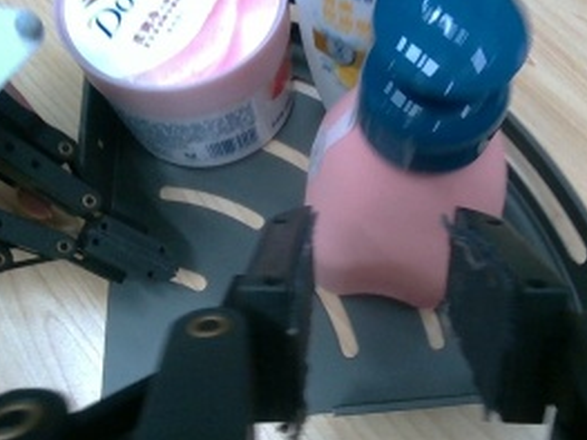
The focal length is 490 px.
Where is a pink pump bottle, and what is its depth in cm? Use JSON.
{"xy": [414, 213], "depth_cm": 15.6}
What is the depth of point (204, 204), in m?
0.24
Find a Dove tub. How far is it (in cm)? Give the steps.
Location: (186, 56)
Edge pixels: (79, 63), (289, 63)
Apparent size = 289 - 79 = 210 px
Real size ≈ 8.4 cm
Depth = focal length · real size / apparent size = 490 · 8.4 / 210 = 19.6 cm
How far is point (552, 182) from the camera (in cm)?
21.2
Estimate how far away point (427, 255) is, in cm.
17.0
